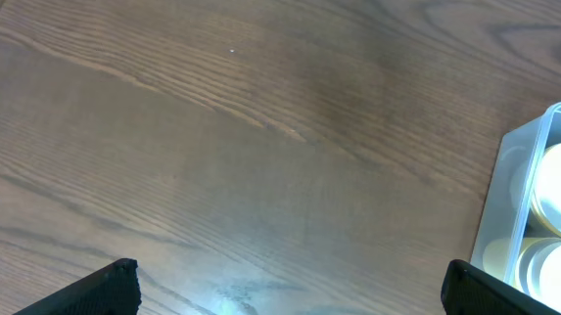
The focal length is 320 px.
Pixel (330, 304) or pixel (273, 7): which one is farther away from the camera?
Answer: The farther one is pixel (273, 7).
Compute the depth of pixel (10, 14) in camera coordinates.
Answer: 495 millimeters.
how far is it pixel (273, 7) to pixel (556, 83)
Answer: Close to 419 millimeters.
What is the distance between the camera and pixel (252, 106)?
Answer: The depth is 451 millimeters.
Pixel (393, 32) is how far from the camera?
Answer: Its depth is about 463 millimeters.
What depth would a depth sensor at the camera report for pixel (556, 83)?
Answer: The depth is 438 millimeters.
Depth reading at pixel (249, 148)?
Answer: Roughly 440 millimeters.
